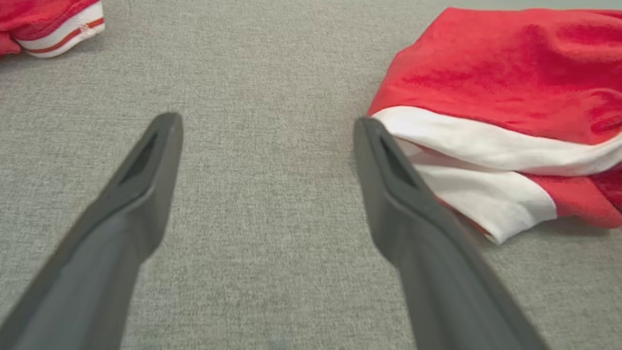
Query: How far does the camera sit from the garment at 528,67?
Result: 8.9 inches
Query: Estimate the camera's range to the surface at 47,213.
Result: 6.7 inches
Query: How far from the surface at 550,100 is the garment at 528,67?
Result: 0.8 inches
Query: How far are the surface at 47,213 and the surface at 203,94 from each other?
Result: 4.0 inches
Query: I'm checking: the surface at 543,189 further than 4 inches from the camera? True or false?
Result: true
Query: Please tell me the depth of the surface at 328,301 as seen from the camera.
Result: 7.1 inches
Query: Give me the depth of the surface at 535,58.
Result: 8.9 inches
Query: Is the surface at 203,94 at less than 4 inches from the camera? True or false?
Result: false
